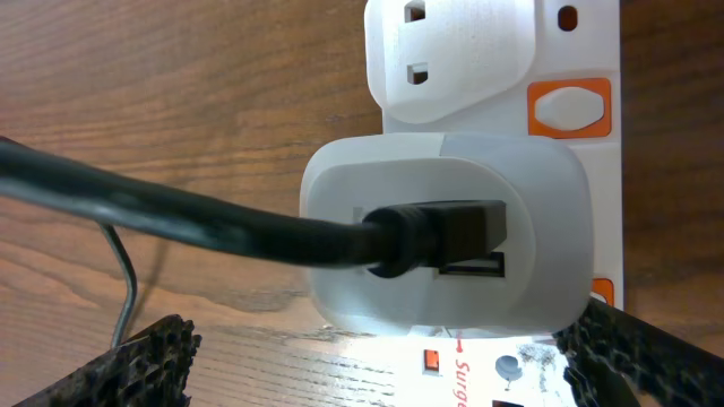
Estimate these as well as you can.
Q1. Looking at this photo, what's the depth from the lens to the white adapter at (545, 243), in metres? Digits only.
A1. 0.069

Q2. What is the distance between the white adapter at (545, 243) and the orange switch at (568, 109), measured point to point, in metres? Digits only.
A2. 0.047

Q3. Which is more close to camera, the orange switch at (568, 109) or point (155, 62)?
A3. orange switch at (568, 109)

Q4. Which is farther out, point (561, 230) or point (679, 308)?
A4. point (679, 308)

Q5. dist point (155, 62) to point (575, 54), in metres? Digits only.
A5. 0.193

